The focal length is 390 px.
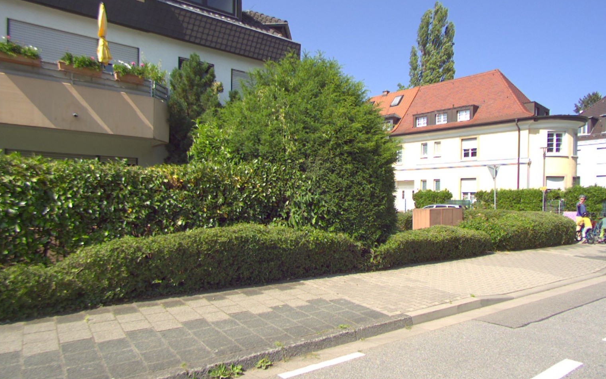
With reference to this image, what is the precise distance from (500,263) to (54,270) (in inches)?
347

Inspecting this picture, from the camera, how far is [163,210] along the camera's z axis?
6.20m

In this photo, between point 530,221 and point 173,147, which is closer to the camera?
point 173,147

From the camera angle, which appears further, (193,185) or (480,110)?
(480,110)

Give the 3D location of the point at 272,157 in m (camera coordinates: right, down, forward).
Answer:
(-0.60, -0.58, 7.56)

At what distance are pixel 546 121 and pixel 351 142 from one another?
1030 inches

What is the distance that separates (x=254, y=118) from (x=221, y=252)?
2.93m

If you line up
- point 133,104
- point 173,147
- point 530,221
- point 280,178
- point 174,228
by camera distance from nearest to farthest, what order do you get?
point 174,228 < point 280,178 < point 133,104 < point 173,147 < point 530,221

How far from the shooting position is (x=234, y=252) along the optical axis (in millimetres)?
6083

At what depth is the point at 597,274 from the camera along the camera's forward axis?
869 cm

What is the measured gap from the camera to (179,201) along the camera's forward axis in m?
6.35

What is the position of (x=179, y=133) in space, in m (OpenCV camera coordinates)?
(-3.07, -1.33, 9.75)

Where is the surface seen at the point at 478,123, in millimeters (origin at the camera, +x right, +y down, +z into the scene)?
(13462, -4859, 30828)

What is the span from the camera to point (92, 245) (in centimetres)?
514

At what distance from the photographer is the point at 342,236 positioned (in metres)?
7.34

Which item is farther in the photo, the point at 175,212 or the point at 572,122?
the point at 572,122

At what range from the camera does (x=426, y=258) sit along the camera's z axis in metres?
9.00

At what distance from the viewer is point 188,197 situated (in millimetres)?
6439

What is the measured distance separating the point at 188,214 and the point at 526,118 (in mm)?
28569

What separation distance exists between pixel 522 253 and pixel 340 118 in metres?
6.64

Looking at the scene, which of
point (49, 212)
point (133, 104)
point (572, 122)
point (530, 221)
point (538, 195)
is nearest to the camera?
point (49, 212)

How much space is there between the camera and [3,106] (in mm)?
7273

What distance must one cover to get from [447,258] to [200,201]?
603 cm
